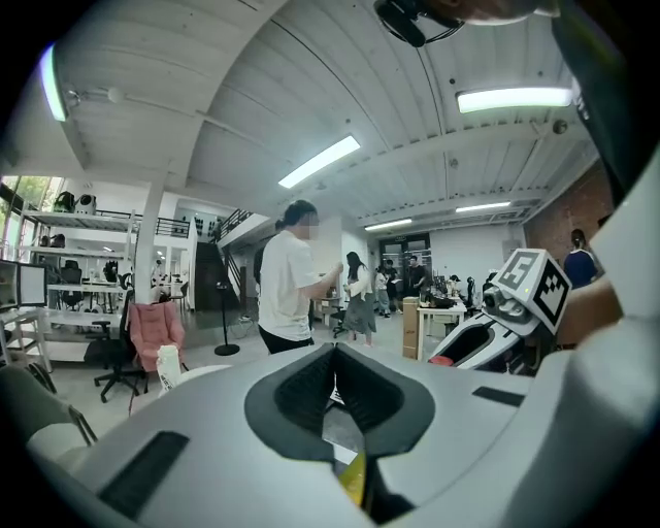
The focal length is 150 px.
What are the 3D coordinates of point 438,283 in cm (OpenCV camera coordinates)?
(210.0, 33.7, 275.4)

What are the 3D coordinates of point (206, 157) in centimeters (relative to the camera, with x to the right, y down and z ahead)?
(-182.7, -157.8, 160.8)

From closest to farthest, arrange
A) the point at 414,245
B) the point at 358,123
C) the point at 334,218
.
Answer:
the point at 358,123 → the point at 334,218 → the point at 414,245

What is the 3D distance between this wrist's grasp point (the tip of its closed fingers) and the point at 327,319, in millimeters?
3551

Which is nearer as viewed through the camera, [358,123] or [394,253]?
[358,123]

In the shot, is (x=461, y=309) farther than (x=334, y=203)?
No

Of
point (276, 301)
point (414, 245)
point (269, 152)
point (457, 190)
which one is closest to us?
point (276, 301)

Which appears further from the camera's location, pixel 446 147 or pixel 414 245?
pixel 414 245

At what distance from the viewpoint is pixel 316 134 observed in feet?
5.100

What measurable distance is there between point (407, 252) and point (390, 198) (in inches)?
90.93

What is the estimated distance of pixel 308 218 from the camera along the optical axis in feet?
3.129

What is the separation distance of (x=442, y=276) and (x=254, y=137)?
3.779 metres

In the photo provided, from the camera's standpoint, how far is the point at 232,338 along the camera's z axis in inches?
97.32

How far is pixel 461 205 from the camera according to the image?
2.794 metres

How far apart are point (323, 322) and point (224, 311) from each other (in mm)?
2236

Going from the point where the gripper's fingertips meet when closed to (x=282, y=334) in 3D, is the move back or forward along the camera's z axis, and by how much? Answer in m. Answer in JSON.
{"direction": "forward", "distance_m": 0.703}

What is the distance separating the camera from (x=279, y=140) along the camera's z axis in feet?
5.266

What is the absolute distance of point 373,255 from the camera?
5.021 m

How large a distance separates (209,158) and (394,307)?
555.8 centimetres

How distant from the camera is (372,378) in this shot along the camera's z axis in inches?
2.64

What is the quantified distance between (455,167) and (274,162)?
286.3 cm

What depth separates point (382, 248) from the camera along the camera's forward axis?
17.358 ft

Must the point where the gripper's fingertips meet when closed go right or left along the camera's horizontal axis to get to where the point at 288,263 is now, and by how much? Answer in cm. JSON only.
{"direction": "left", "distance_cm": 24.5}

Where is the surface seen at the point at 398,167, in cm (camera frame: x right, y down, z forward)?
(103.8, -157.1, 213.3)

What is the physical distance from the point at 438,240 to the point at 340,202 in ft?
11.214

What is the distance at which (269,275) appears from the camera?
84.5 cm

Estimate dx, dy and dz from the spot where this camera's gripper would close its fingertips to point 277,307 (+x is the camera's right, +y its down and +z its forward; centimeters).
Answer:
(-31.1, 17.6, 70.4)
